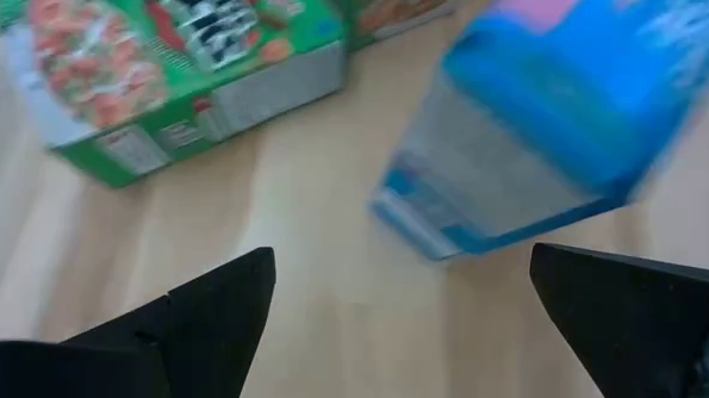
> Estimate how far from the lens the green box at (173, 75) is.
approx. 5.9 inches
> Estimate how far from the lens the spot at pixel (588, 263) is.
approx. 3.2 inches
> Estimate how far from the lens the spot at pixel (182, 24) is.
approx. 6.2 inches
> Estimate how far from the lens the spot at pixel (104, 325) is.
approx. 2.6 inches
> Estimate how far from the lens the spot at pixel (22, 308) is.
approx. 6.2 inches
> Estimate how far from the lens the spot at pixel (614, 155) is.
approx. 2.6 inches
> What depth does the camera see the spot at pixel (134, 339) at?
approx. 2.4 inches
> Based on this photo, what's the distance between the green box at (173, 75) and the spot at pixel (588, 263)?
approx. 6.0 inches
